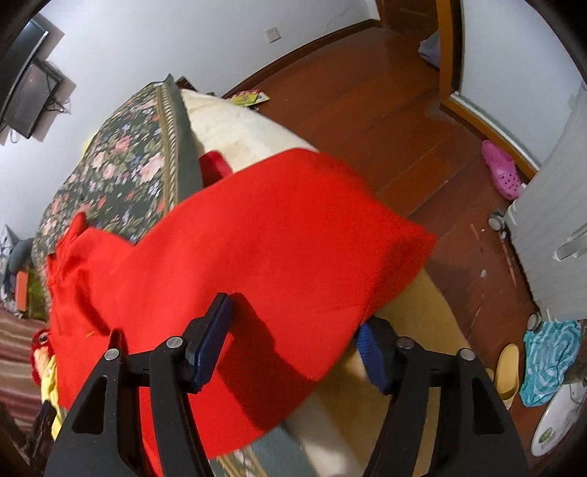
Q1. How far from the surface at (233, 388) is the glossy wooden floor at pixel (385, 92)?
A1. 113.1 centimeters

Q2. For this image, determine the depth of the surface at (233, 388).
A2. 9.4 centimeters

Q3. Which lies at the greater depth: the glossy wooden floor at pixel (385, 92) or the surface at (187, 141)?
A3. the glossy wooden floor at pixel (385, 92)

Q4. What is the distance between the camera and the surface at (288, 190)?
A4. 14.0 centimeters

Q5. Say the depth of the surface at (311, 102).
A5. 92.0 centimeters

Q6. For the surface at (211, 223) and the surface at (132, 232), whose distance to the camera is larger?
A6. the surface at (132, 232)

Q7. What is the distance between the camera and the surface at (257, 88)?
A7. 115.6 centimeters

